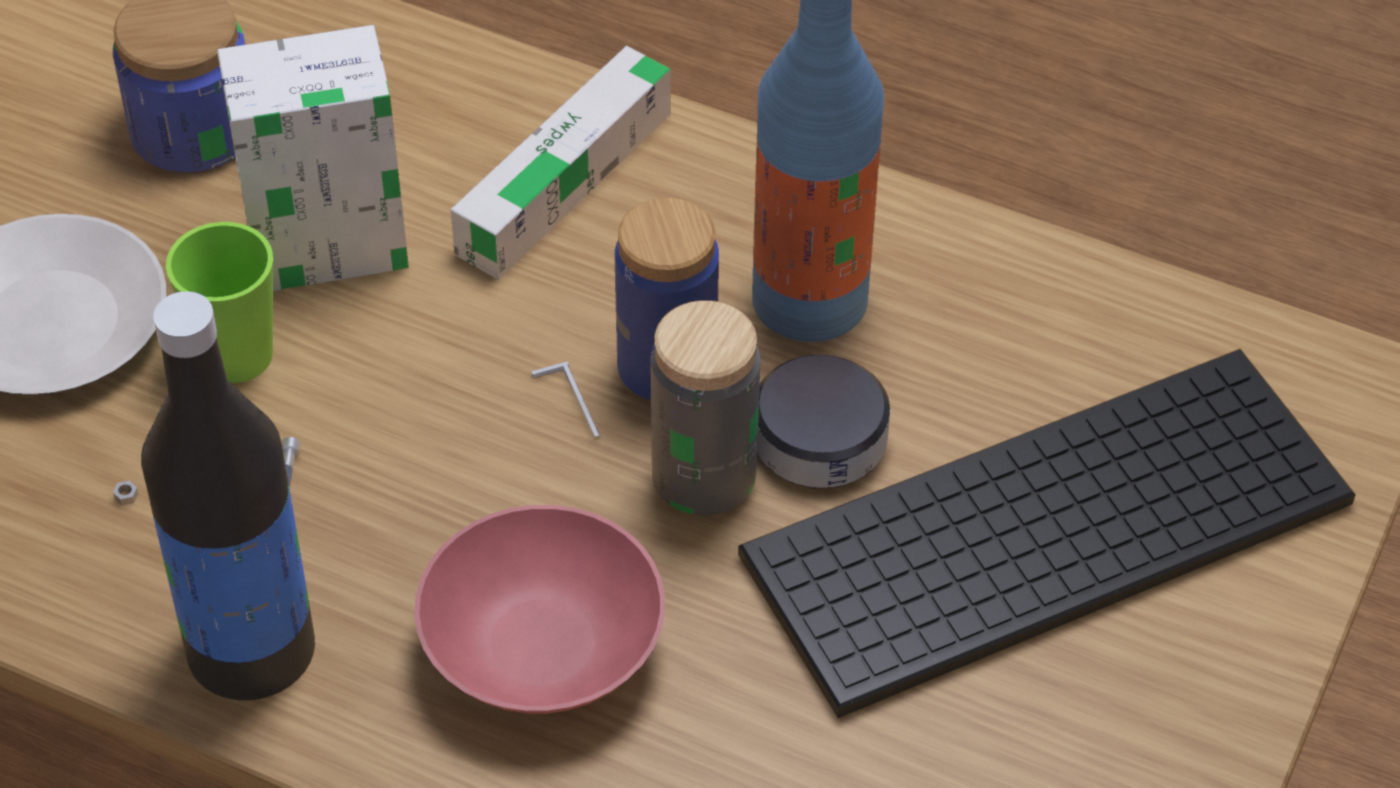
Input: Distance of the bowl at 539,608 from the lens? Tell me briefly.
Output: It's roughly 171cm from the lens.
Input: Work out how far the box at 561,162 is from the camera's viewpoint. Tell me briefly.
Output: Depth: 189cm.
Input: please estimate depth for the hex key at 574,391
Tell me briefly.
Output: Looks like 182cm.
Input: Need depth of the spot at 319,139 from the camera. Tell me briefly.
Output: Approximately 178cm.
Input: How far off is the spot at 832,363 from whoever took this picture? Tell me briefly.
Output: 180cm, roughly.
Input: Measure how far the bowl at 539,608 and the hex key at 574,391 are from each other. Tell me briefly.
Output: Just about 17cm.
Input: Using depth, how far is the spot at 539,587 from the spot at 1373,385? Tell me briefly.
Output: roughly 55cm
